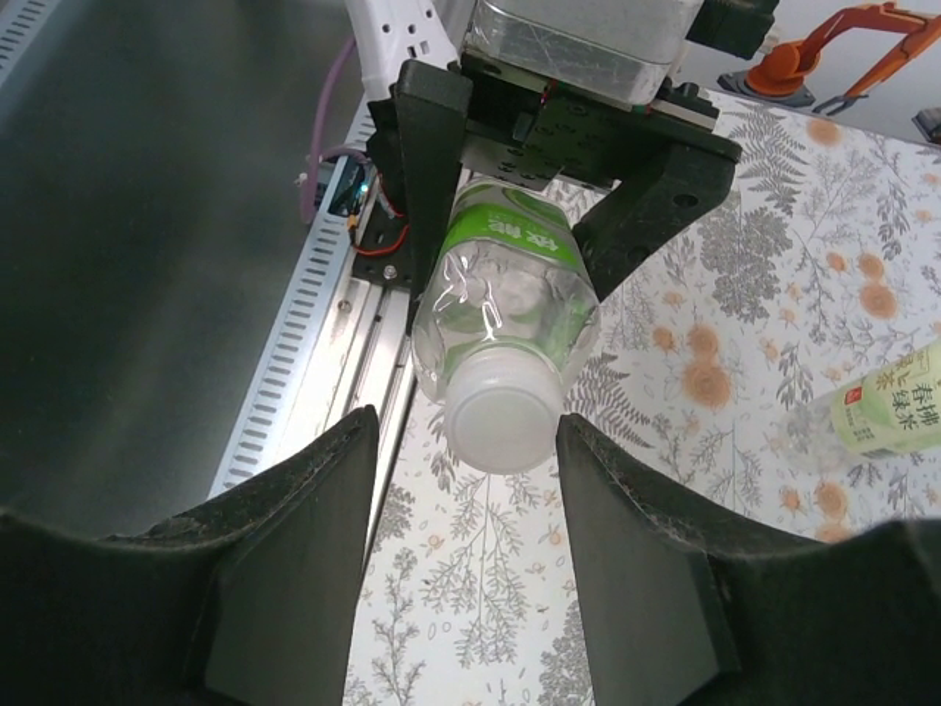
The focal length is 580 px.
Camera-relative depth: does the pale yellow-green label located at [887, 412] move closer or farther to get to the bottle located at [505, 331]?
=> closer
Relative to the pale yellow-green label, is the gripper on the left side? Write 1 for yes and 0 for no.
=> 1
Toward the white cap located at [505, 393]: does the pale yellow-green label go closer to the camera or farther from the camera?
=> closer
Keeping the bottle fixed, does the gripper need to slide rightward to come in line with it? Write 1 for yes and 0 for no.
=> 1
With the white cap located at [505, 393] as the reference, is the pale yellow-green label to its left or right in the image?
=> right
